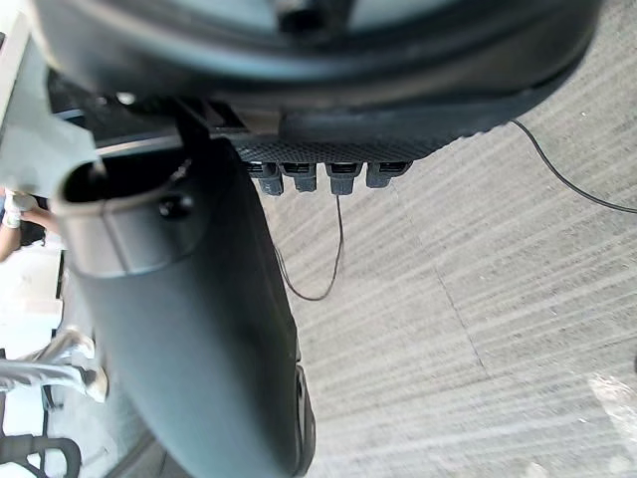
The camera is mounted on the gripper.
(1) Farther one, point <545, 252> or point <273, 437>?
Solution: Point <545, 252> is the farther one.
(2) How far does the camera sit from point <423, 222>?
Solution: Roughly 0.705 metres from the viewpoint.
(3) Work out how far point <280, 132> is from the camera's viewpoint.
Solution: 0.061 metres.
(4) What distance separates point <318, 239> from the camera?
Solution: 0.931 metres from the camera.
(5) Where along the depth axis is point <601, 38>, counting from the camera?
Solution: I'd estimate 0.532 metres.
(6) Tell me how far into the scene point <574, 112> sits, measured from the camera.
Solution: Depth: 0.550 metres.
